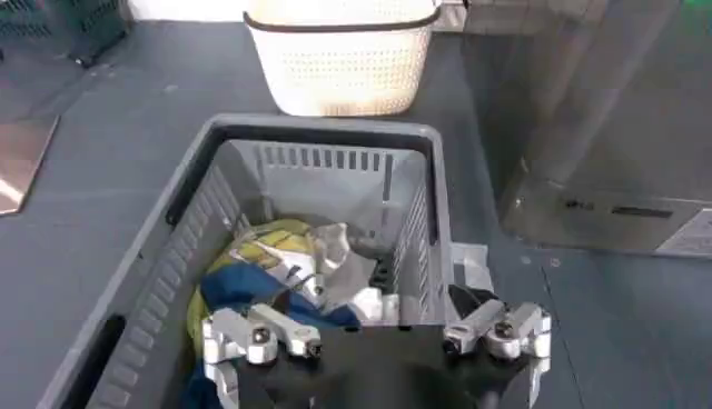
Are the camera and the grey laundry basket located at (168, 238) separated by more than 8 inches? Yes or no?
yes
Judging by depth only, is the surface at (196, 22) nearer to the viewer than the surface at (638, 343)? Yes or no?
no
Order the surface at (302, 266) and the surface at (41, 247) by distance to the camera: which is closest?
The surface at (302, 266) sits closer.
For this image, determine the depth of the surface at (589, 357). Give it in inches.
Roughly 19.7 inches.
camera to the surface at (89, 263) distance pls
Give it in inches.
About 24.8 inches from the camera.
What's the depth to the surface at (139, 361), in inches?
Maybe 13.9 inches.
